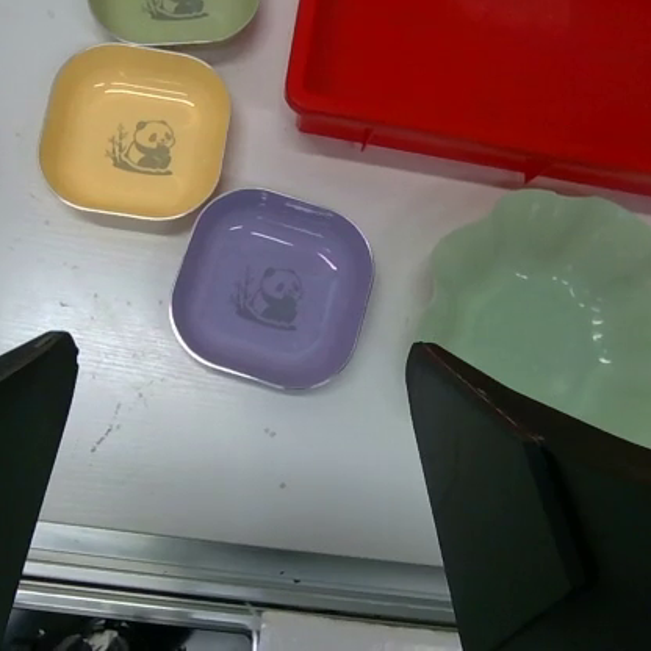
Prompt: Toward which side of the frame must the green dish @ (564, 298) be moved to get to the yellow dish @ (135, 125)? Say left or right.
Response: Left

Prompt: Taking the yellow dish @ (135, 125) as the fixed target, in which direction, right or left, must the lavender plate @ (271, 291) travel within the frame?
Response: Left

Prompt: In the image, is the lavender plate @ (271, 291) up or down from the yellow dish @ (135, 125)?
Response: Down

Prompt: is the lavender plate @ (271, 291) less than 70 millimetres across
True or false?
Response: False

